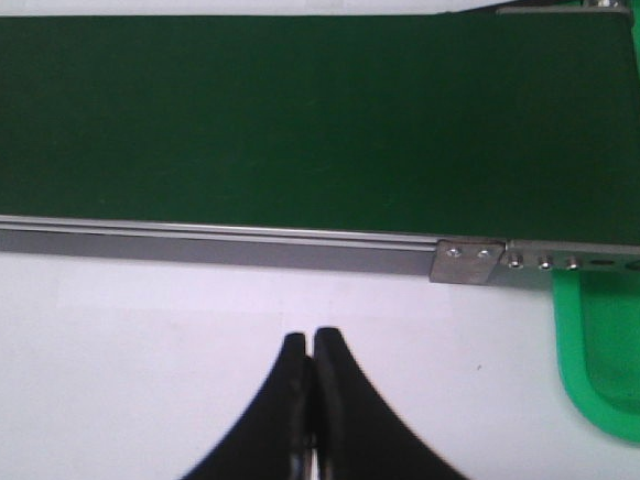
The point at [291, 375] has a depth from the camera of 93 mm.
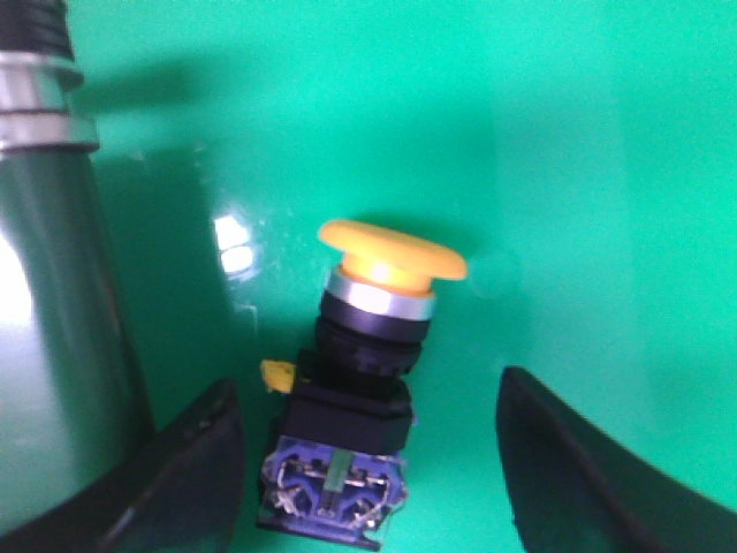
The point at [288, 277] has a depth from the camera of 153 mm.
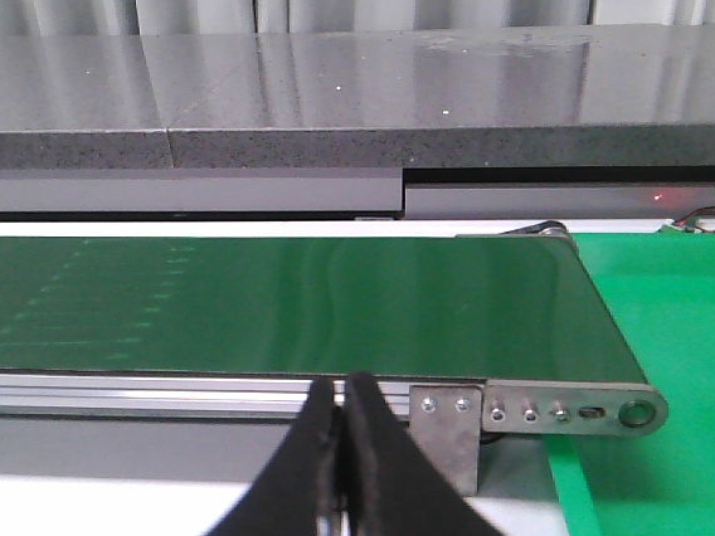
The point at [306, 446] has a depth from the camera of 88 mm.
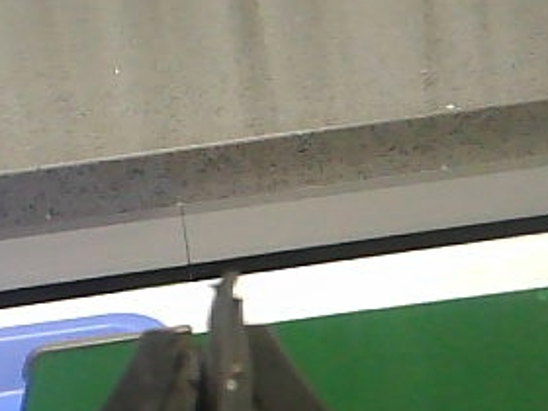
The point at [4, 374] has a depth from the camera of 535 mm.
